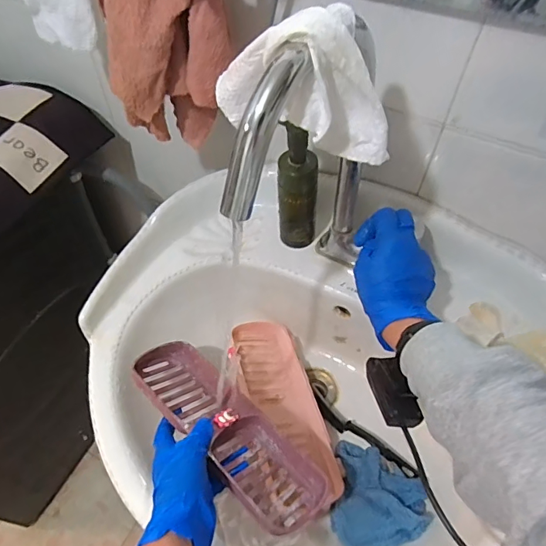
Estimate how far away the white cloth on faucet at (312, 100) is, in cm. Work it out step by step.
Edges: (218, 106), (383, 107)
True size ~ 12.0 cm
Size in the image = sqrt((383 - 218)**2 + (107 - 106)**2) = 165 px
Focal length ~ 460 px
Distance = focal length * true size / size in the image = 460 * 12.0 / 165 = 33.5 cm
